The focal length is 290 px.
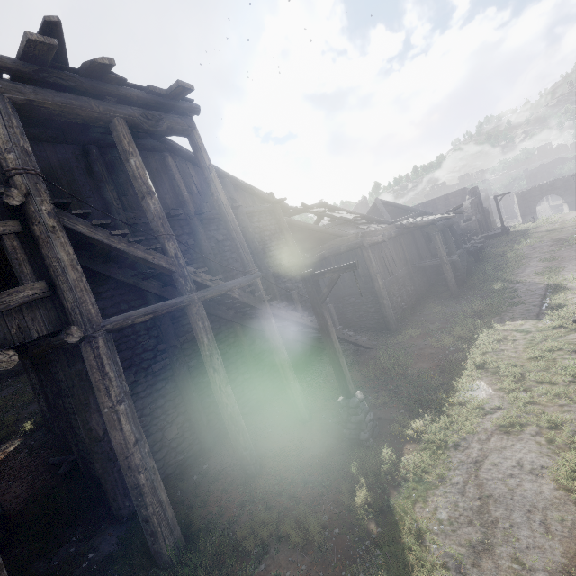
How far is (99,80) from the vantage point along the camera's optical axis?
6.82 metres

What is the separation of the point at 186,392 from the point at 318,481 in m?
4.59

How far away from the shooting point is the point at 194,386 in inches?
364

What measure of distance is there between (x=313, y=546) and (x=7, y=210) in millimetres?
8513

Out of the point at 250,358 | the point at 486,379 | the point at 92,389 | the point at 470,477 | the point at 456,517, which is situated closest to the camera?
the point at 456,517

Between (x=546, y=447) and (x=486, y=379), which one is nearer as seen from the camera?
(x=546, y=447)

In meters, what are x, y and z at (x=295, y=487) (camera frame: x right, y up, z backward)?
(0.18, -4.76, -6.88)

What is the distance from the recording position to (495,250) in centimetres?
2670

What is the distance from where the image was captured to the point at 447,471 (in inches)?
231

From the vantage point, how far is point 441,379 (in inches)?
364

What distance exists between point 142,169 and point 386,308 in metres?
12.4

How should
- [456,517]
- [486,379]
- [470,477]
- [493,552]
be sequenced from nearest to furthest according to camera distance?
1. [493,552]
2. [456,517]
3. [470,477]
4. [486,379]

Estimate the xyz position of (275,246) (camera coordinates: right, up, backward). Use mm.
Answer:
(-571, 1966, -13531)

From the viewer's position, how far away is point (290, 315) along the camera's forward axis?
10.0 metres

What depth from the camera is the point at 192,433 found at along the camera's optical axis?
894 centimetres

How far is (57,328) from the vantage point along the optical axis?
18.3ft

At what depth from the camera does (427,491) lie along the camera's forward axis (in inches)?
221

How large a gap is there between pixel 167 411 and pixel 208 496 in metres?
2.55

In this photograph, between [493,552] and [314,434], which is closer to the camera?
[493,552]

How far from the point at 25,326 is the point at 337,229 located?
1397 cm

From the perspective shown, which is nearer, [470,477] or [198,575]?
[198,575]

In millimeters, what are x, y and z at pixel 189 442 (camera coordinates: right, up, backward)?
(-3016, -4723, -8812)

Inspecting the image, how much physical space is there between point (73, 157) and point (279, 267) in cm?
811
